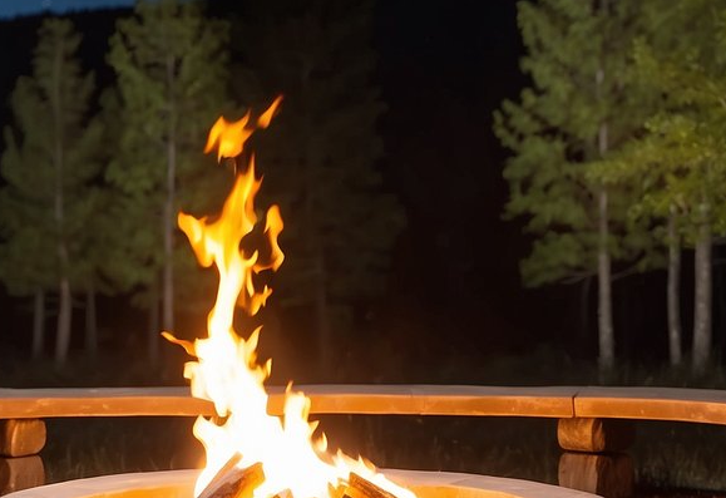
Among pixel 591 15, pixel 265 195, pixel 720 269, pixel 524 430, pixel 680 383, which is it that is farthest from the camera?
pixel 720 269

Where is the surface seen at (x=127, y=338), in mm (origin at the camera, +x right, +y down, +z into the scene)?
(-6800, 2566, 34949)

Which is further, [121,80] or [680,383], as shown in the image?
[121,80]

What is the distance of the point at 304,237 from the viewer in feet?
86.4

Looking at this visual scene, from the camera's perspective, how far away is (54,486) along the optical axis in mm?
5619

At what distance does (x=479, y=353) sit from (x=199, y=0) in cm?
1289

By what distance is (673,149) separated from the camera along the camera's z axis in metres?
13.8

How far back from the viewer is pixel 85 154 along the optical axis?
26.4 m

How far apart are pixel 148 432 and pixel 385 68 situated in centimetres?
4287

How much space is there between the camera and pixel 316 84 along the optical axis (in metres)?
26.3

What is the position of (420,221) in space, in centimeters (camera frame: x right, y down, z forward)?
(194, -93, 4194)

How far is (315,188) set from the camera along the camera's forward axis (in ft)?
85.3

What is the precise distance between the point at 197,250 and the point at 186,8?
17519mm

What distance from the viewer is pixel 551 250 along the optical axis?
21.5 metres

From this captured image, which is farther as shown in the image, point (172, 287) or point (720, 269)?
point (720, 269)

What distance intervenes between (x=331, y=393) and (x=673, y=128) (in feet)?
22.3

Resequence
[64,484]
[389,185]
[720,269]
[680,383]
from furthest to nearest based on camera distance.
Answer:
[389,185], [720,269], [680,383], [64,484]

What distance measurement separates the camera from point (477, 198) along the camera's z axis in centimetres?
4237

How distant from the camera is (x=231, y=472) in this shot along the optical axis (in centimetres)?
506

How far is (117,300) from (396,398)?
3268cm

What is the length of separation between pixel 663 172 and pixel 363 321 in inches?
881

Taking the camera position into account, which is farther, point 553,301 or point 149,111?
point 553,301

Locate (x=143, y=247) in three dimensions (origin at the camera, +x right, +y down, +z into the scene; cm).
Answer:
(-428, -3, 2370)
